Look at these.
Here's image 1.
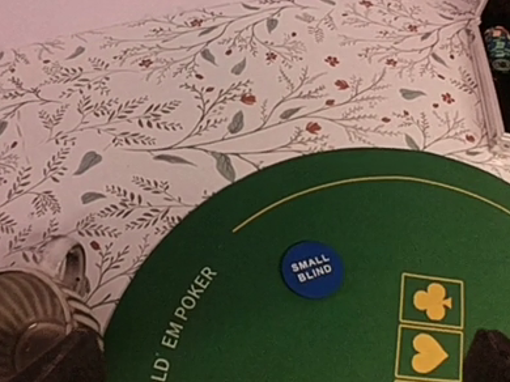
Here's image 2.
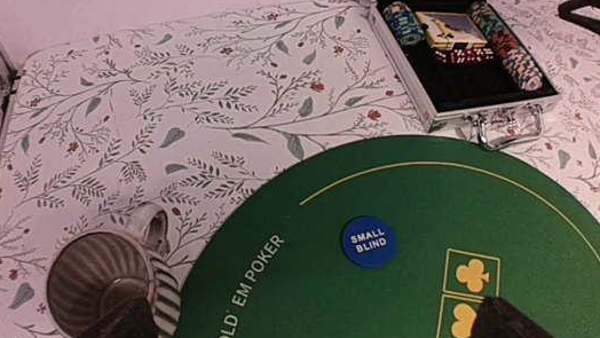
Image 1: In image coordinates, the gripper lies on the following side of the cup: right.
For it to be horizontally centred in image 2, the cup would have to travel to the right.
